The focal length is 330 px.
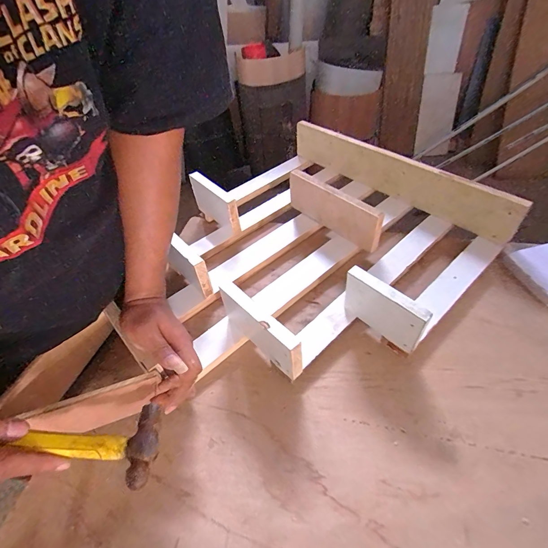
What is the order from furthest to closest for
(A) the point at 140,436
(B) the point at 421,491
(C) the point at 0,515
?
(C) the point at 0,515 → (B) the point at 421,491 → (A) the point at 140,436

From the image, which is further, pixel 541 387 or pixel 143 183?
pixel 541 387

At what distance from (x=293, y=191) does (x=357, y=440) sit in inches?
17.40

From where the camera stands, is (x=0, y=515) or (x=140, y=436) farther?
(x=0, y=515)

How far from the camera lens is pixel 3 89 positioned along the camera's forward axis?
18.7cm

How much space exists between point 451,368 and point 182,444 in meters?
0.37

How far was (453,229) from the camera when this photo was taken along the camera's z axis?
2.001 ft

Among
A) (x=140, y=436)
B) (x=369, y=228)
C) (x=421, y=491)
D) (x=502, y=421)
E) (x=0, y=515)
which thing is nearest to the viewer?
(x=140, y=436)

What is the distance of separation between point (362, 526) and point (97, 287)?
408 millimetres

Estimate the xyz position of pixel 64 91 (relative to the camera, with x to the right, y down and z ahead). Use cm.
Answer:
(-13.9, -12.2, 21.7)

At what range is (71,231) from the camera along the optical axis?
0.38 meters

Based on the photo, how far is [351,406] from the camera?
0.42 meters

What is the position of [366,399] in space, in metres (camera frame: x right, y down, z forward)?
(0.121, 0.164, 0.426)

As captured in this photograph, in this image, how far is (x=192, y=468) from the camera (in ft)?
1.27

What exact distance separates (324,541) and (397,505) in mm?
86

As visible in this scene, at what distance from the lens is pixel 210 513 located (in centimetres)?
35.7

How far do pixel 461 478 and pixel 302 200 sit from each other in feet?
1.58

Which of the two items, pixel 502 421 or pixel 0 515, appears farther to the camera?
pixel 0 515

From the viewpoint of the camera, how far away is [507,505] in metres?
0.34

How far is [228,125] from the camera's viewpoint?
84.5 centimetres

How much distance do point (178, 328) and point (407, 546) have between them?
33.4cm

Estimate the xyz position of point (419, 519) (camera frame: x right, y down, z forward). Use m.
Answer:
(0.153, 0.258, 0.343)

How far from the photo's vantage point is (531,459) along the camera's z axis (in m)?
0.37
